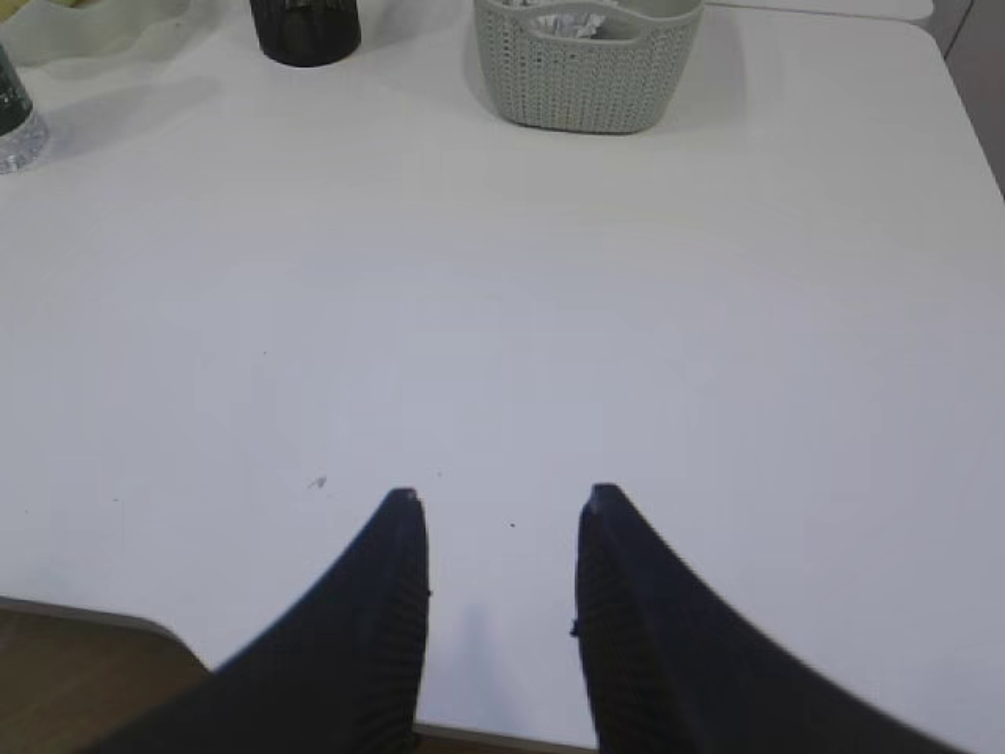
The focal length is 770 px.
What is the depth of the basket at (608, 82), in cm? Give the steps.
True size ≈ 13.3 cm
Edge pixels: (482, 66), (683, 66)
Size in pixels = 683 - 482 = 201 px
Depth = focal length * true size / size in pixels = 770 * 13.3 / 201 = 51.0 cm
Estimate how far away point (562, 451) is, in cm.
38.1
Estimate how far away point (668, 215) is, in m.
0.492
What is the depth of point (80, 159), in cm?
51.9
